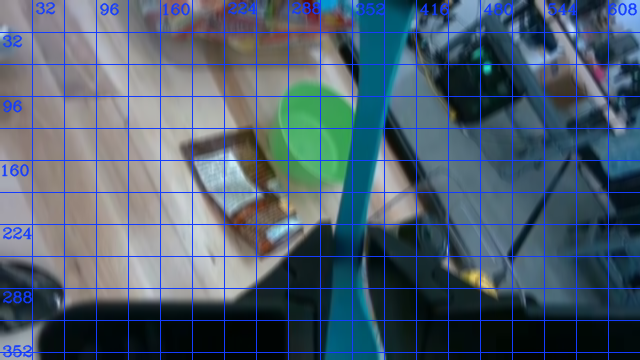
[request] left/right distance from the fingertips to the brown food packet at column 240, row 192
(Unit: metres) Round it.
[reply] left: 0.08
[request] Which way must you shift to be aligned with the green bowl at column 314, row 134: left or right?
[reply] left
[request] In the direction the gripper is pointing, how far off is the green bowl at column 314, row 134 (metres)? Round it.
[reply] 0.29
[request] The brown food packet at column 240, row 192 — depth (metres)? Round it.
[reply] 0.30
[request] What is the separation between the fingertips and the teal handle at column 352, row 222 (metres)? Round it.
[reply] 0.02
